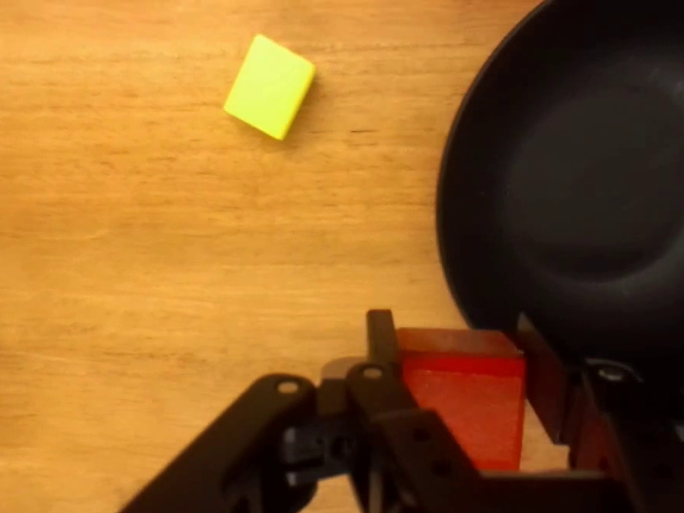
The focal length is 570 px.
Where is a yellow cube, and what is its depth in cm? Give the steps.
Location: (275, 75)
Edge pixels: (251, 125), (287, 49)
Size in pixels = √((287 - 251)² + (125 - 49)²) = 84 px
Actual size ≈ 3.4 cm
Depth = focal length · actual size / size in pixels = 570 · 3.4 / 84 = 23.1 cm
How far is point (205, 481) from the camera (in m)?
0.091
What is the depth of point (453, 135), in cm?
20.2
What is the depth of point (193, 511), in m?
0.085
